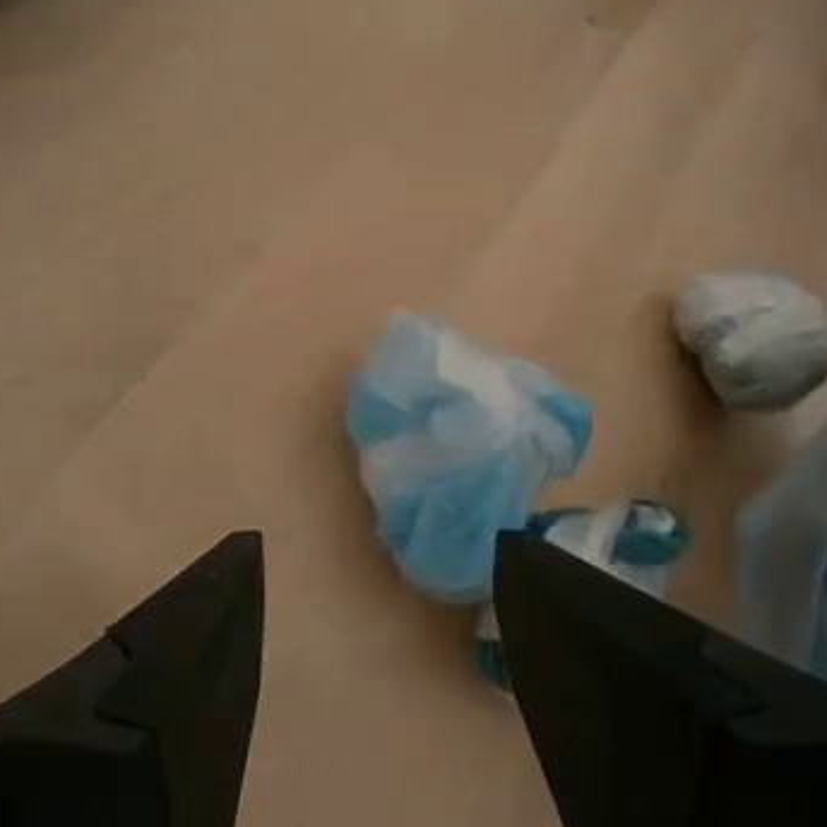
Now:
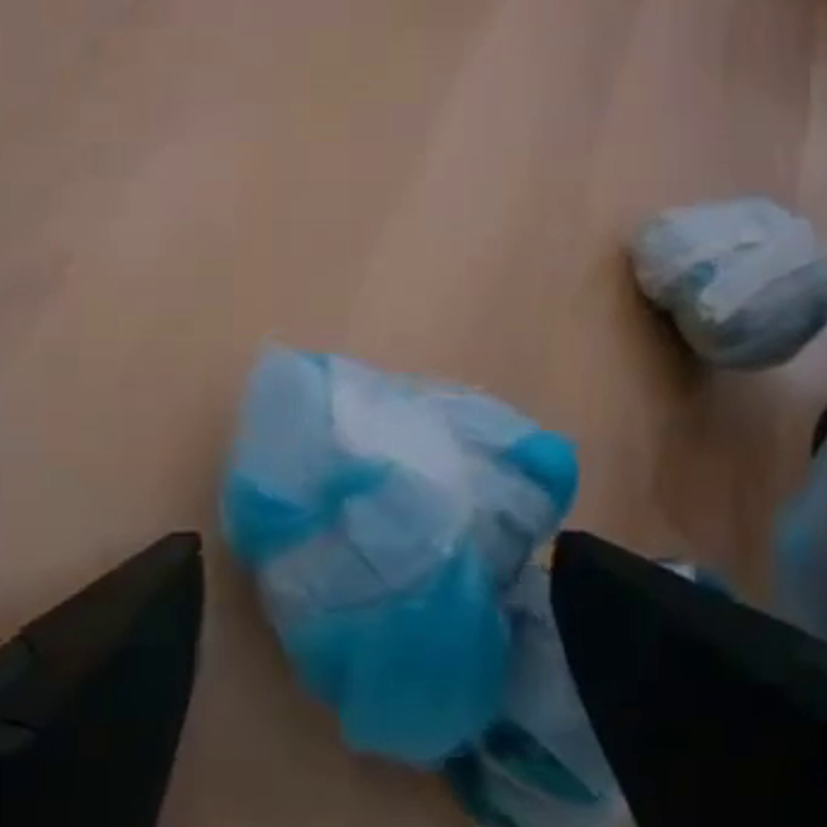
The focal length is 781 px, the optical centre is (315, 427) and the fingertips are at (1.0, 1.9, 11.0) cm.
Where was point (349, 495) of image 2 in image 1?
[437, 408]
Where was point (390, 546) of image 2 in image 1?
[459, 444]
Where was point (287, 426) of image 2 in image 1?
[404, 357]
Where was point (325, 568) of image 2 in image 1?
[414, 452]
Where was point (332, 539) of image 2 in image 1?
[422, 434]
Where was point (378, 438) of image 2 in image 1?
[462, 374]
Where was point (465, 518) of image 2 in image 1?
[511, 434]
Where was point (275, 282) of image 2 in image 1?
[404, 271]
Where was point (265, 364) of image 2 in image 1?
[396, 320]
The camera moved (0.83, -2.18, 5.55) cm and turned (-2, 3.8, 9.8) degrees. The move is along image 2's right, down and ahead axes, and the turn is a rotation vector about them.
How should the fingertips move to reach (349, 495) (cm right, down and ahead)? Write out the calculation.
Same point in image 1: (437, 408)
Lens distortion: small
Without the rotation = (437, 408) rotated by (2, -3.8, -9.8) degrees = (378, 365)
Parallax in y = 365 - 495 = -130 px
Pixels from centre = 365 - 427 = -62 px
Depth = (focal length * move down - pixels from centre * move ahead) / parallax = (781 * (-2.18) - (-62) * 5.55) / (-130) = (-1702.58 - (-344.1)) / (-130) = -1358.48 / (-130) = 10.4 cm
Right of the camera = (x - centre x) * depth / focal length = (349 - 315) * 10.4 / 781 = 0.5 cm
Down from the camera = (y - centre y) * depth / focal length = (495 - 427) * 10.4 / 781 = 0.9 cm
Offset = (right, down, depth) - fingertips = (0.5, 0.9, 10.4) - (1.0, 1.9, 11.0) = (-0.5, -1.0, -0.6) cm
Would closing now pinch that exact spot? maybe
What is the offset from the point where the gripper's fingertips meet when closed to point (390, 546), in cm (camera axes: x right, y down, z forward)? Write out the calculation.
Same point in image 1: (459, 444)
Lens distortion: small
Without the rotation = (459, 444) rotated by (2, -3.8, -9.8) degrees = (405, 397)
Parallax in y = 397 - 546 = -149 px
Pixels from centre = 397 - 427 = -30 px
Depth = (focal length * move down - pixels from centre * move ahead) / parallax = (781 * (-2.18) - (-30) * 5.55) / (-149) = (-1702.58 - (-166.5)) / (-149) = -1536.08 / (-149) = 10.3 cm
Right of the camera = (x - centre x) * depth / focal length = (390 - 315) * 10.3 / 781 = 1.0 cm
Down from the camera = (y - centre y) * depth / focal length = (546 - 427) * 10.3 / 781 = 1.6 cm
Offset = (right, down, depth) - fingertips = (1.0, 1.6, 10.3) - (1.0, 1.9, 11.0) = (0.0, -0.3, -0.7) cm
Would closing now pinch that exact spot? yes
